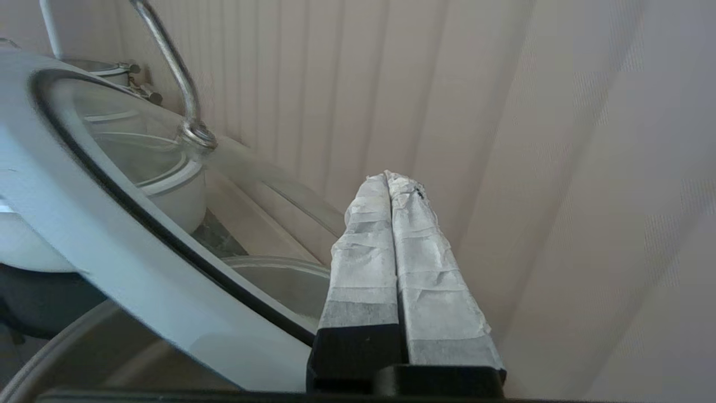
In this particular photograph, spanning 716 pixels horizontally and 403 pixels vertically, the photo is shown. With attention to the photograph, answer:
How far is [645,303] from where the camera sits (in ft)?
0.767

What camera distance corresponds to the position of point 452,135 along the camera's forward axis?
0.319 m

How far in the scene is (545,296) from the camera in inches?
11.21

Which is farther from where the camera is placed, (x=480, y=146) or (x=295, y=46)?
(x=295, y=46)

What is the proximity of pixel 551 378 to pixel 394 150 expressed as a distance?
0.249 meters

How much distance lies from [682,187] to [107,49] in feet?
5.060

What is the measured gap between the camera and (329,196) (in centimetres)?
48.3

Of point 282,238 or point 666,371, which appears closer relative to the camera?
point 666,371

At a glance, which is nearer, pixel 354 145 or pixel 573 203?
pixel 573 203

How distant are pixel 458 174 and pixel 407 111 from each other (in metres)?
0.083

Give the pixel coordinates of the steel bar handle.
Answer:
(180, 71)

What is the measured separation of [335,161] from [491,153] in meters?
0.214

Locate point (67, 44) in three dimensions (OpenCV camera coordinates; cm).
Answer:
(-92.0, -50.1, 112.3)

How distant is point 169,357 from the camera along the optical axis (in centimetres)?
35.5

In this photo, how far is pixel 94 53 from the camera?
1.186m

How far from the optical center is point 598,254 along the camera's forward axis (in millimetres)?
250

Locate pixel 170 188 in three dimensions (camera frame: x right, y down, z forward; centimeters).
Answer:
(-26.5, -2.0, 50.3)

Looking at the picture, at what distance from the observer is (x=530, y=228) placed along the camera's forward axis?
0.283 m
